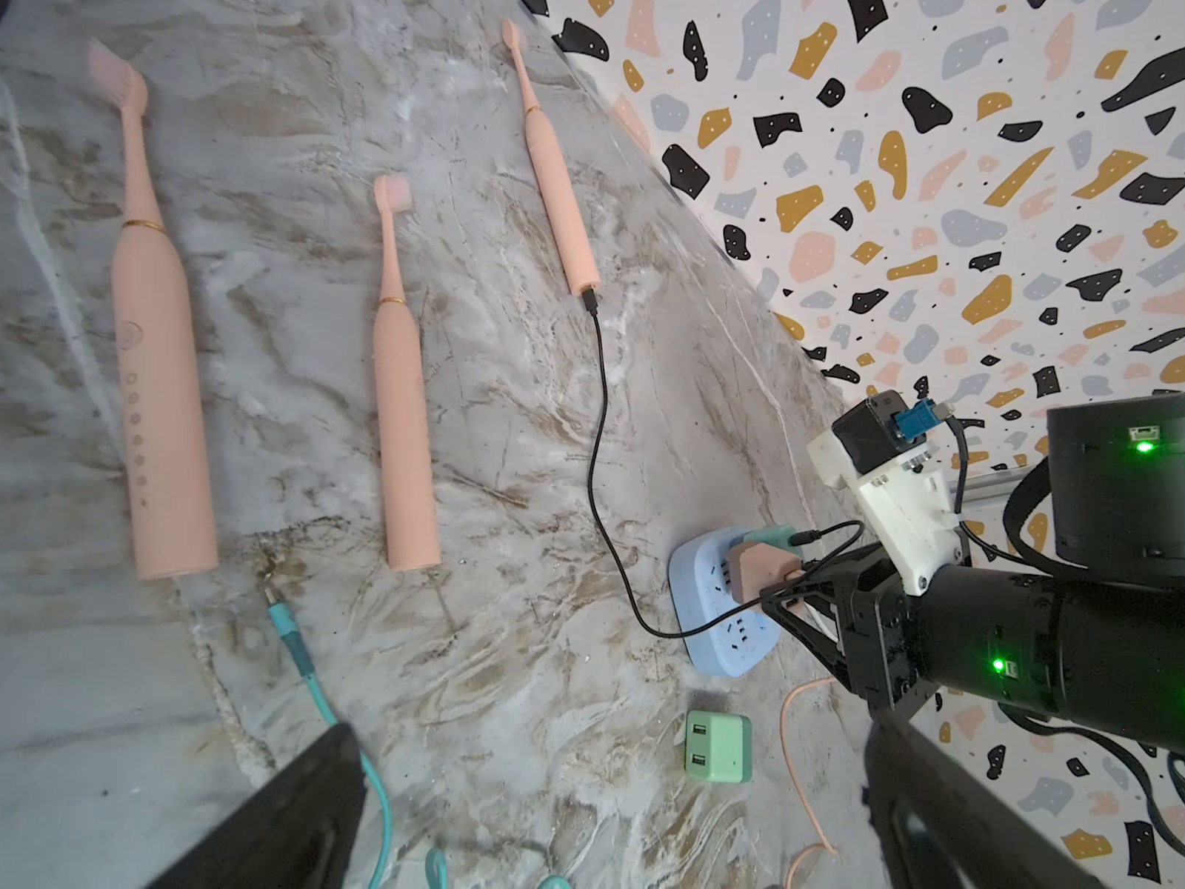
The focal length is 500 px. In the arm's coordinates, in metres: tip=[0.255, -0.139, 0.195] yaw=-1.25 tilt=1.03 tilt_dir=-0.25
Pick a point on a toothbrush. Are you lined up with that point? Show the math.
Toothbrush: pixel (557, 194)
Spot straight below the gripper: (331, 689)
Offset right in the picture ≈ 0.098 m
Offset up in the picture ≈ 0.317 m
Picture right, in the arm's axes = (cos(yaw), sin(yaw)) = (cos(-1.25), sin(-1.25)) = (0.315, -0.949)
Picture up, in the arm's axes = (-sin(yaw), cos(yaw)) = (0.949, 0.315)
Move = offset right × picture right + offset up × picture up = 0.098 × (0.315, -0.949) + 0.317 × (0.949, 0.315) = (0.332, 0.007) m
Goal = tip + move = (0.255, -0.139) + (0.332, 0.007) = (0.587, -0.132) m
Distance to move = √(0.332² + 0.007²) = 0.332 m
Lined up (within 0.02 m)? 0.332 ≥ 0.02, so no
